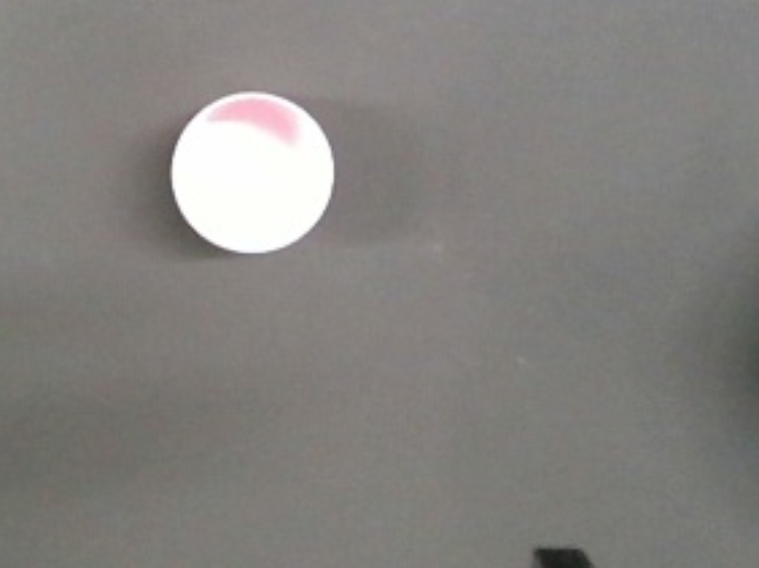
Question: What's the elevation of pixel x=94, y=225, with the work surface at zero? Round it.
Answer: roughly 0cm

